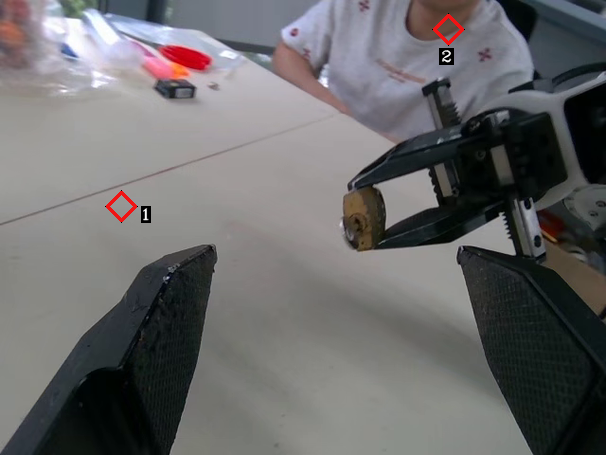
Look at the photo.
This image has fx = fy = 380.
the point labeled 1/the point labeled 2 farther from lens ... the point labeled 2
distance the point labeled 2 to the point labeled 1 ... 28.2 inches
